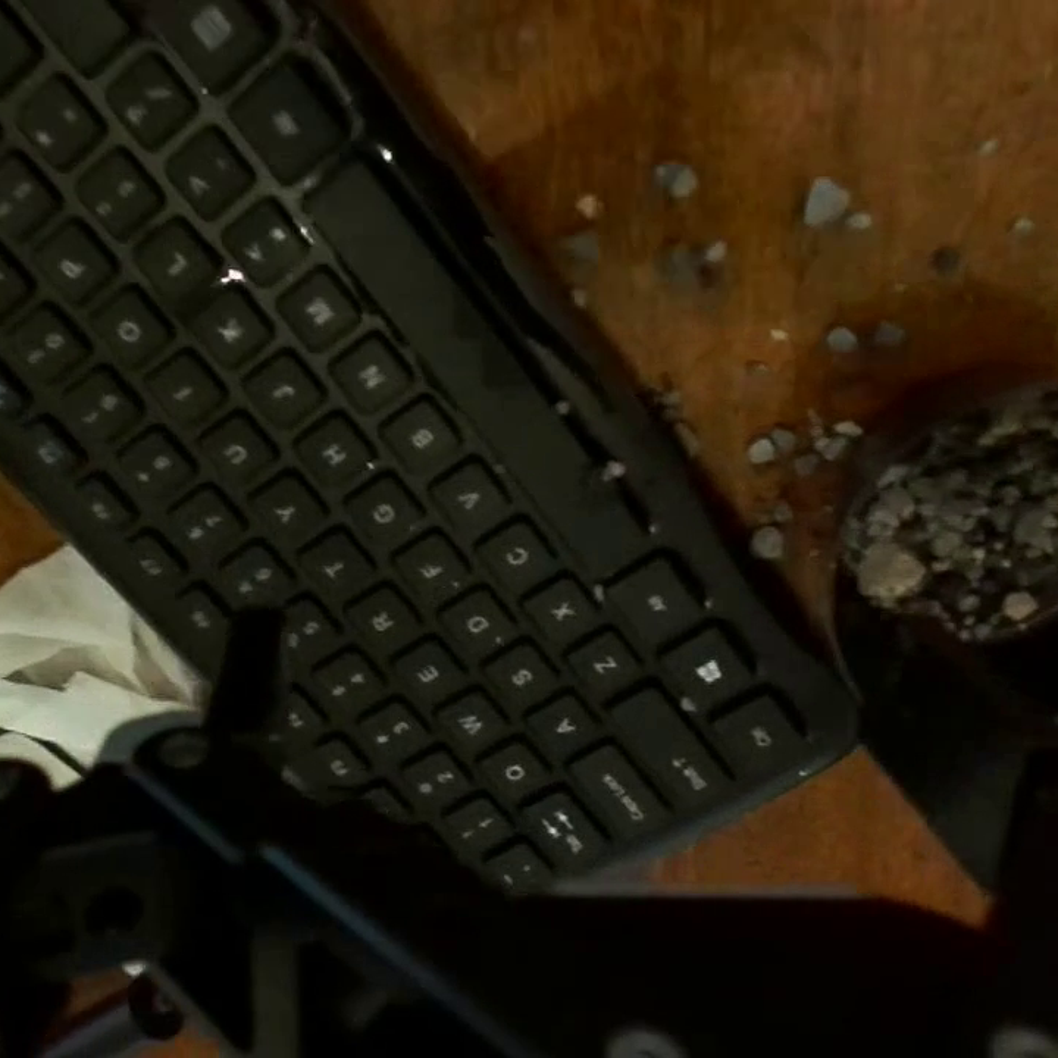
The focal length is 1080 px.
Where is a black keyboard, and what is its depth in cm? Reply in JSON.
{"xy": [124, 203], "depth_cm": 23.9}
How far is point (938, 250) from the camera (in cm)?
23.3
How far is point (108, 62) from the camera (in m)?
0.228
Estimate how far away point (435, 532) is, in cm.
26.5
